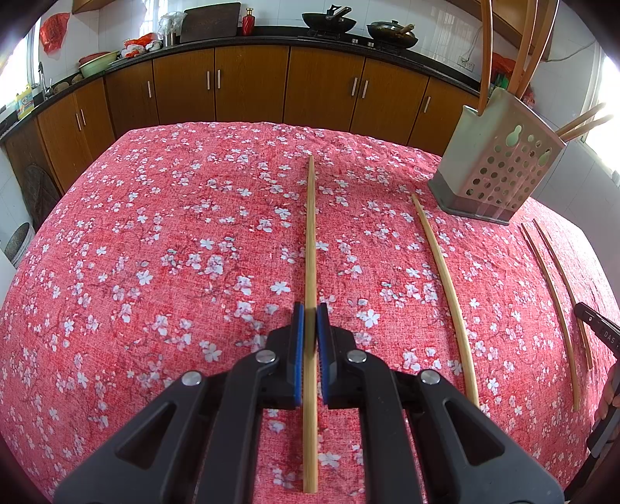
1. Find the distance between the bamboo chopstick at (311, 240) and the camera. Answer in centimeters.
16.1 centimeters
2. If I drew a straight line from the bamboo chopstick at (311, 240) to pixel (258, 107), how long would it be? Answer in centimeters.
122.6 centimeters
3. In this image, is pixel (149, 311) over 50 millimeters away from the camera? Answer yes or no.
yes
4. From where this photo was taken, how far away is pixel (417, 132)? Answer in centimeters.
119.7 centimeters
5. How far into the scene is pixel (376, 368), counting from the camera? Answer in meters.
0.070 meters
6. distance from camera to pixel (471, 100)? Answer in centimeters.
96.6 centimeters
